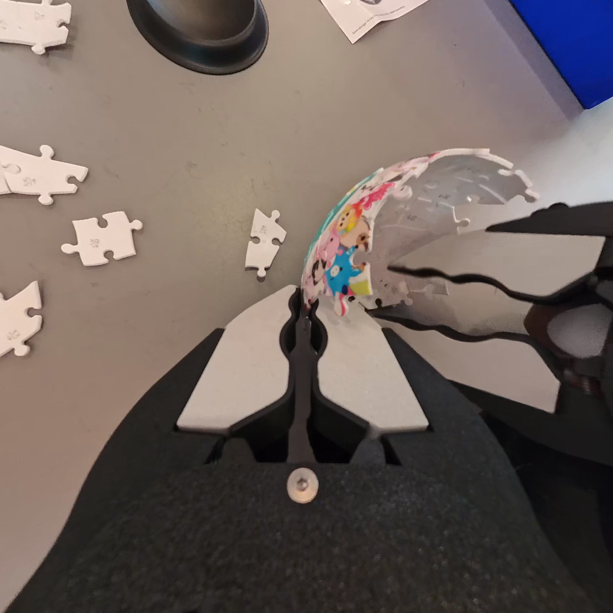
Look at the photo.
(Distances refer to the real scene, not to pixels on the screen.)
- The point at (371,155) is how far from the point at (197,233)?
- Around 14.8 cm
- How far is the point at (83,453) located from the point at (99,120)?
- Around 19.5 cm
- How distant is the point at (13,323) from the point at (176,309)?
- Around 7.8 cm
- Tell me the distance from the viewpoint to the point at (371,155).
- Around 20.6 cm
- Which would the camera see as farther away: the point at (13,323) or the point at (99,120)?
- The point at (99,120)
